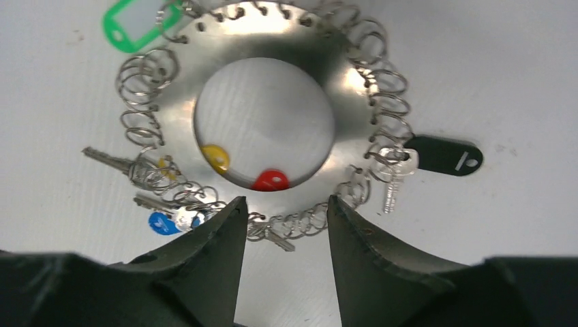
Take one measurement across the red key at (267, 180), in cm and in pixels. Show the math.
Actual span ≈ 2.2 cm
Endpoints: (256, 180), (287, 180)
Span in pixels = 287 − 256 = 31 px
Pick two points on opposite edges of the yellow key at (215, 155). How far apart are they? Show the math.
Actual span ≈ 2.1 cm
Endpoints: (207, 145), (227, 169)
Span in pixels = √((227 − 207)² + (169 − 145)²) = 31 px
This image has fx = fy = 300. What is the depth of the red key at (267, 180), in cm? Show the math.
Depth = focal length × actual span / span in pixels = 300 × 2.2 / 31 = 21.3 cm
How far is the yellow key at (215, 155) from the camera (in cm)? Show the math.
Depth = focal length × actual span / span in pixels = 300 × 2.1 / 31 = 20.3 cm
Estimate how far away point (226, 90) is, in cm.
17.1
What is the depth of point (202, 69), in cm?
16.6
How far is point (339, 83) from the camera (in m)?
0.165
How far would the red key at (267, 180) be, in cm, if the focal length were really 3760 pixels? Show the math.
Depth = focal length × actual span / span in pixels = 3760 × 2.2 / 31 = 266.8 cm
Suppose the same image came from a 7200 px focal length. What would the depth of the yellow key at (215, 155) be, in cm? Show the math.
Depth = focal length × actual span / span in pixels = 7200 × 2.1 / 31 = 487.7 cm
